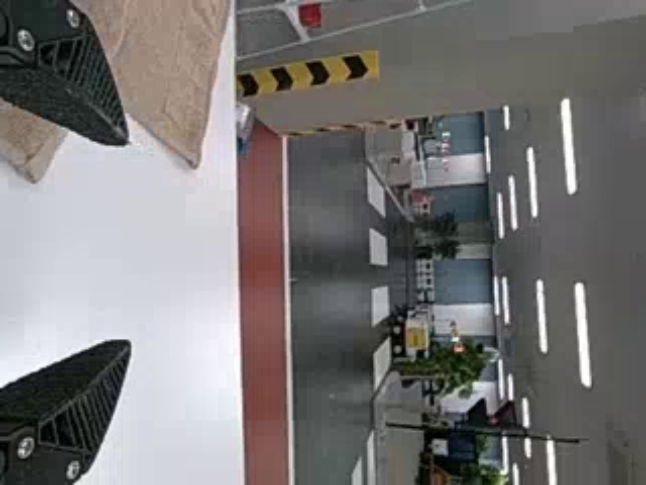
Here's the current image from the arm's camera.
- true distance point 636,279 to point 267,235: 3.44 metres
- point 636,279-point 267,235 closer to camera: point 267,235
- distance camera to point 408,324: 8.56 metres
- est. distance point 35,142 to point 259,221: 2.39 metres
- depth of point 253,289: 2.50 metres
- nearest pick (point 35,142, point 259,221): point 35,142
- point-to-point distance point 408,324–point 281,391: 6.04 metres
